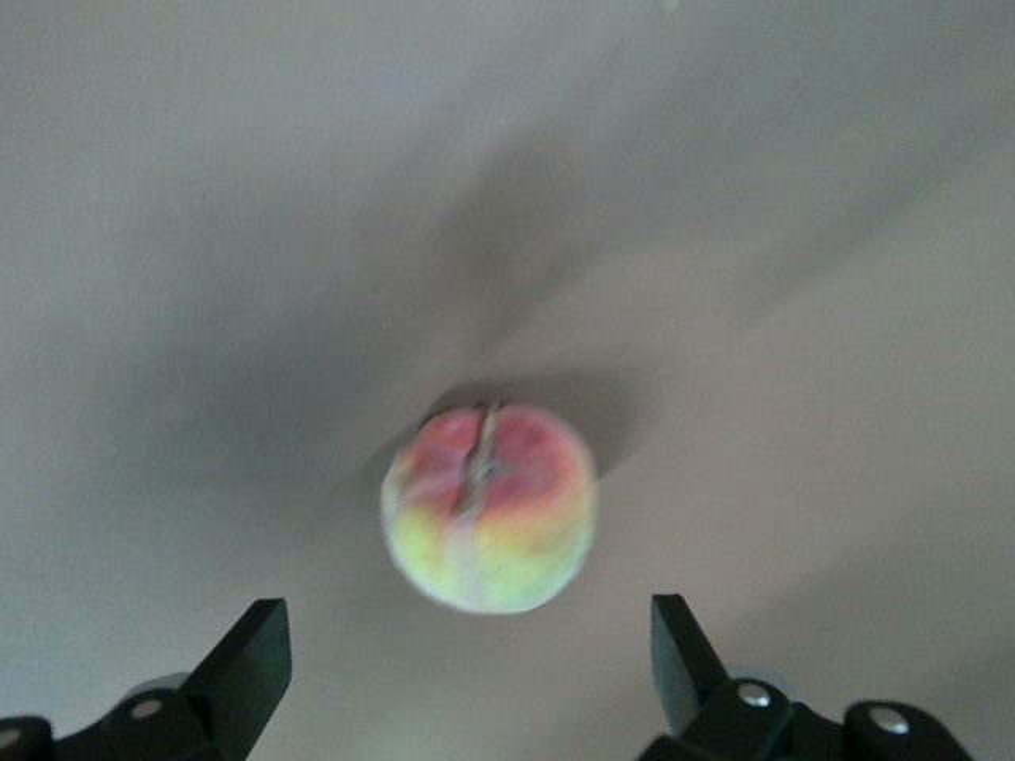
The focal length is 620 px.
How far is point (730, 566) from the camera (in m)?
0.320
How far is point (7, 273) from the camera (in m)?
0.212
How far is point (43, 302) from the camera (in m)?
0.218
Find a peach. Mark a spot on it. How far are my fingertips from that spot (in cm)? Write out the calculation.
Where the fingertips would meet: pixel (471, 606), depth ≈ 16.4 cm
Peach: pixel (489, 508), depth ≈ 21.4 cm
Forward = object depth − fingertip depth = 21.4 − 16.4 = 5.0 cm
Right of the fingertips ≈ 0.3 cm
Down from the fingertips ≈ -1.6 cm
Total distance = √(forward² + right² + down²) = √(5.0² + 0.3² + (-1.6)²) = 5.3 cm
